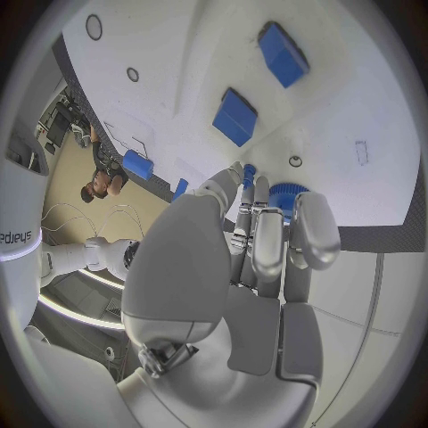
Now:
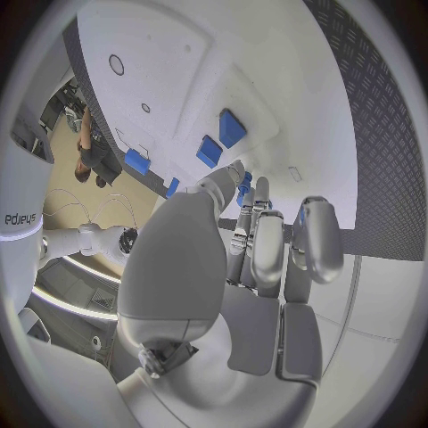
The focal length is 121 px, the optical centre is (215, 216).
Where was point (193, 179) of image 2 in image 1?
[202, 177]
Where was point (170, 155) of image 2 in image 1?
[174, 148]
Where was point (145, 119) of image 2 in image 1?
[137, 97]
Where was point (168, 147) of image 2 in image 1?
[169, 136]
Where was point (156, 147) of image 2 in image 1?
[155, 140]
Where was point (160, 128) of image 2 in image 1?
[157, 105]
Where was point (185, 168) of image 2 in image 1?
[193, 162]
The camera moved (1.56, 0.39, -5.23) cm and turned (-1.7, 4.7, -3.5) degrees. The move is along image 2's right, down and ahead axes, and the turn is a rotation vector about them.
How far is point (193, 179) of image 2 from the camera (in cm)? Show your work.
Match in image 1: (202, 177)
Lens distortion: too large to triangulate
Estimated depth ≈ 22.1 cm
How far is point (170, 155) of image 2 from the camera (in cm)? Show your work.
Match in image 1: (174, 148)
Lens distortion: too large to triangulate
Estimated depth ≈ 18.9 cm
